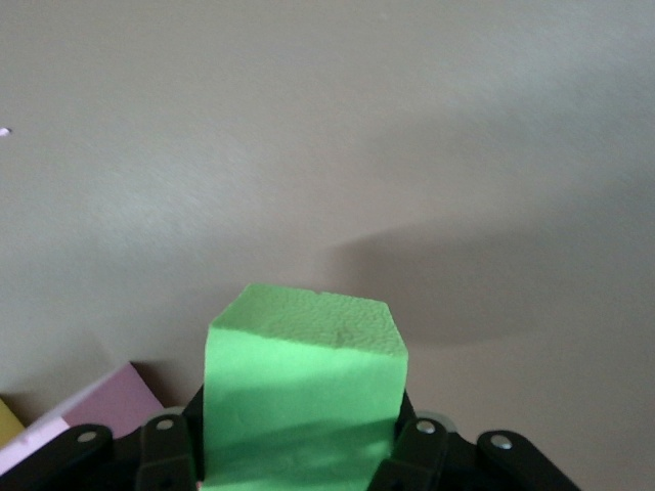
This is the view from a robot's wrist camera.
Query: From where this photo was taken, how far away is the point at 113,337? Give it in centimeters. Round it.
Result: 26 cm
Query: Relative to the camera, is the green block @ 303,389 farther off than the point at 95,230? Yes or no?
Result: No
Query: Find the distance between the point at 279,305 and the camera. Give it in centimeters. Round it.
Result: 15 cm
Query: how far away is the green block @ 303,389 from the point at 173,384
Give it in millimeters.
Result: 182 mm
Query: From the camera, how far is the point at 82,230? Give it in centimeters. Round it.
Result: 25 cm
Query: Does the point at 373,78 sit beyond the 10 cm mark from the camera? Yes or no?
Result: Yes
